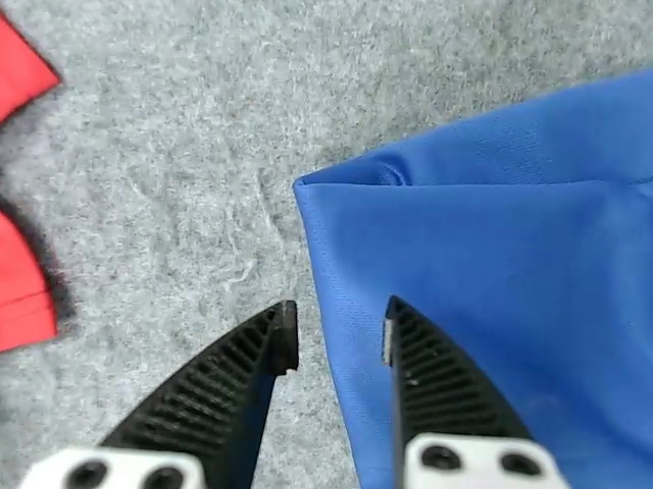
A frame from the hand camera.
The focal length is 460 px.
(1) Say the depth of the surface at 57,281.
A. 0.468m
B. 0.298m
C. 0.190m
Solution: C.
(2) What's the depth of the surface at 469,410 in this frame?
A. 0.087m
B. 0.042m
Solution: A.
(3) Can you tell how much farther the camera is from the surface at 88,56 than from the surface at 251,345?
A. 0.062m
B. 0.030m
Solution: A.
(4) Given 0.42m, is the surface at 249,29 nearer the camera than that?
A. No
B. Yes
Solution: B.
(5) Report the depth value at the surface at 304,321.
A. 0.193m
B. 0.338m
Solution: A.
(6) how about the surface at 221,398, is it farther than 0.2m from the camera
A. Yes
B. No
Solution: B.
